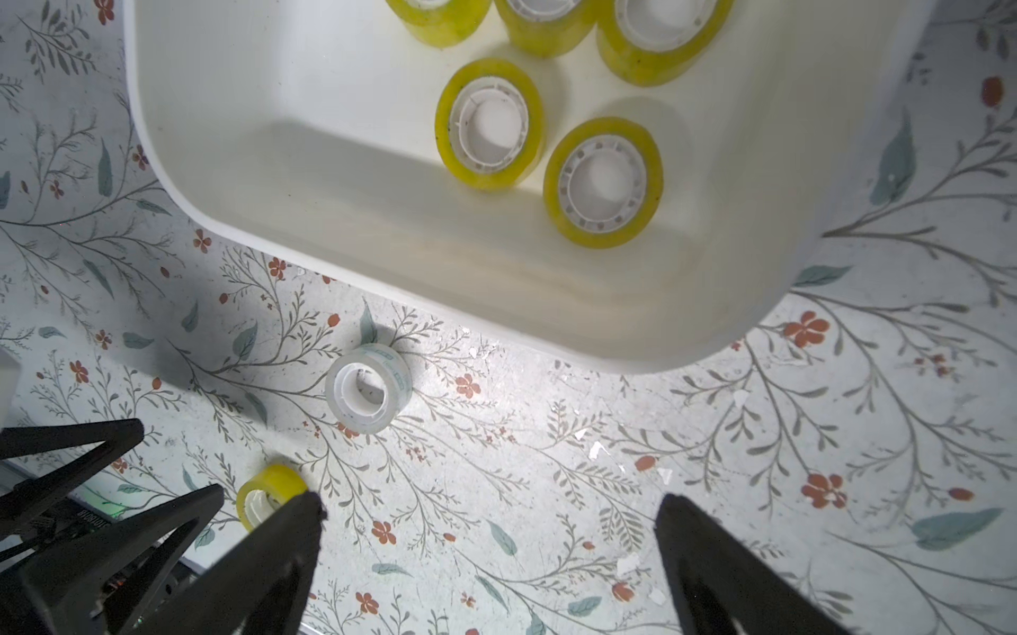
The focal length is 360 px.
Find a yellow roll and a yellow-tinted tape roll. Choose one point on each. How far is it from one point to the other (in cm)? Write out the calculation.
Yellow roll: pixel (648, 54), depth ≈ 13.6 cm
Yellow-tinted tape roll: pixel (612, 137), depth ≈ 14.5 cm
Offset in the image plane ≈ 2.8 cm
Depth offset = 14.5 - 13.6 = 0.9 cm
Total distance = sqrt(offset in the image plane^2 + depth offset^2) = sqrt(2.8^2 + 0.9^2) = 2.9 cm
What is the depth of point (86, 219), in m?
0.248
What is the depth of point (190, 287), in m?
0.239
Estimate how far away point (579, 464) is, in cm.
19.9
